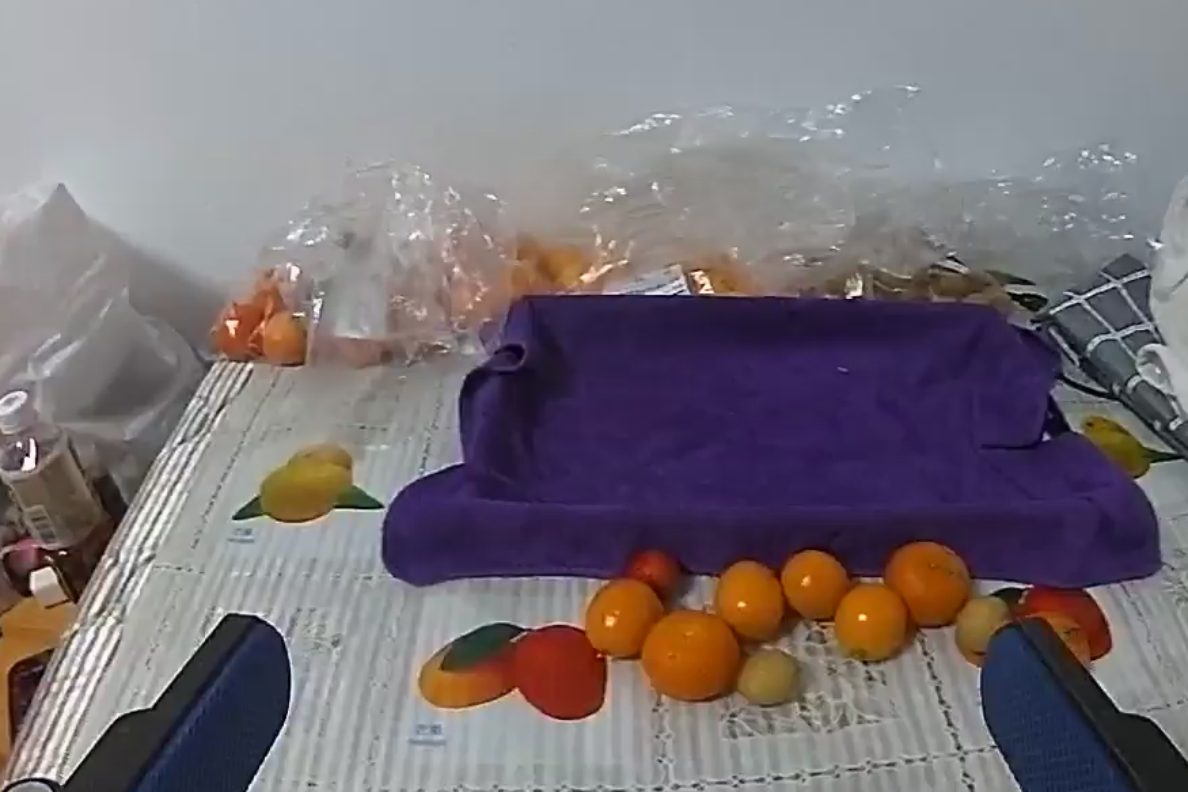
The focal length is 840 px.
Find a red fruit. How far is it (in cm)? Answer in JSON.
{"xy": [555, 664], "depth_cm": 35.0}
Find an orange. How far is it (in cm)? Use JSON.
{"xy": [691, 652], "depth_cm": 32.8}
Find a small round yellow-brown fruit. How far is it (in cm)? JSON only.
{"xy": [767, 677], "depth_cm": 32.7}
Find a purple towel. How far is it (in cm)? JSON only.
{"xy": [714, 431], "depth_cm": 48.1}
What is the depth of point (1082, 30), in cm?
56.9
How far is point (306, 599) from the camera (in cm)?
37.9
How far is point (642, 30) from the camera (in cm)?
57.6
